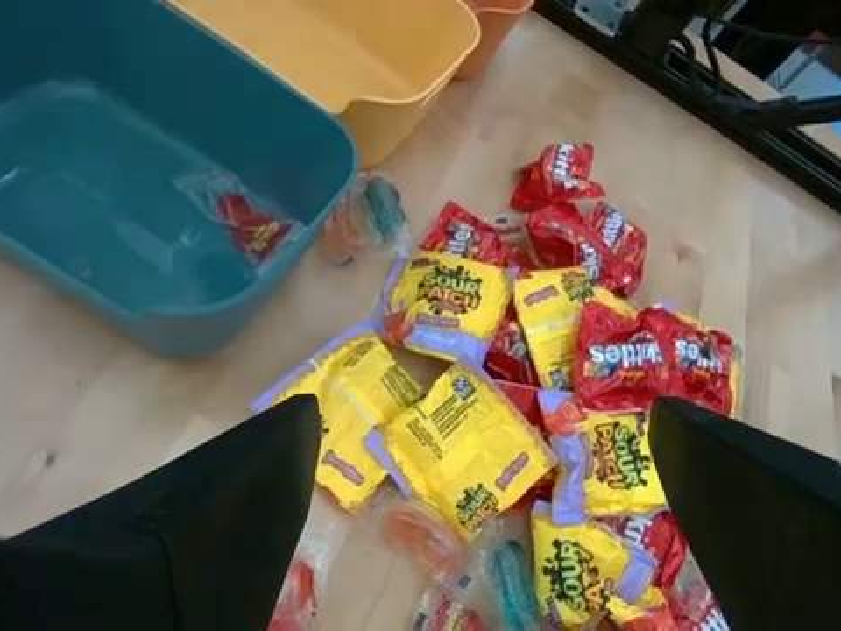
Suppose the image is mirrored so that its left and right trade places. Is the teal bin at pixel (63, 102) then on the right or left side? right
Is a small rightward camera yaw a good way to centre the red sweet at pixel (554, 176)? yes
Which thirds line would the red sweet have to cross the centre of the frame to reach: right or left? left
Suppose someone insists the red sweet is not farther from the camera than the candy at pixel (461, 449). Are they right or wrong? wrong
